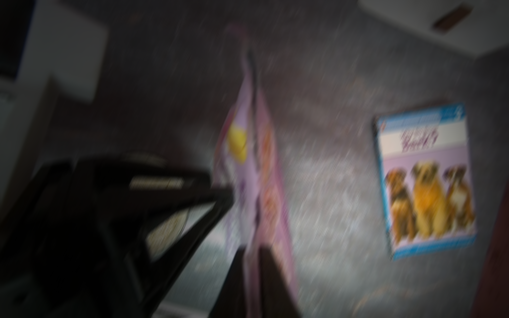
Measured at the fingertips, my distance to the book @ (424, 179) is 37 centimeters.
